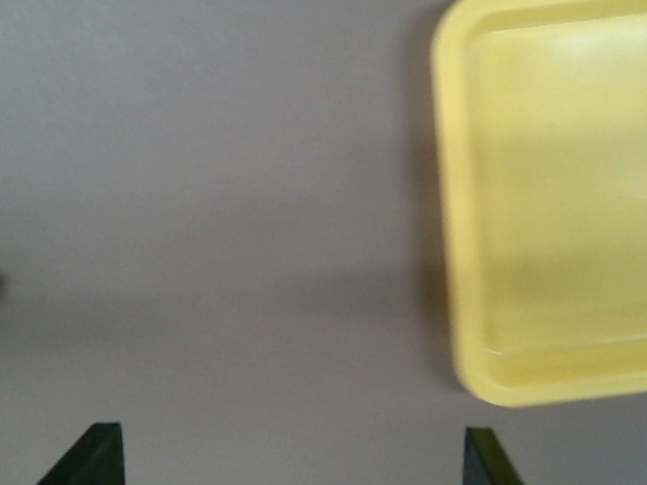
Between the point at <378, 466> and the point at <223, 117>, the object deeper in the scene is the point at <378, 466>.
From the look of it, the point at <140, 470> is 17 inches from the camera.
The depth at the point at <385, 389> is 16 inches.
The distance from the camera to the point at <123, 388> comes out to 16 inches.
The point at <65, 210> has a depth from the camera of 15 inches.
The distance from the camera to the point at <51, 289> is 16 inches.
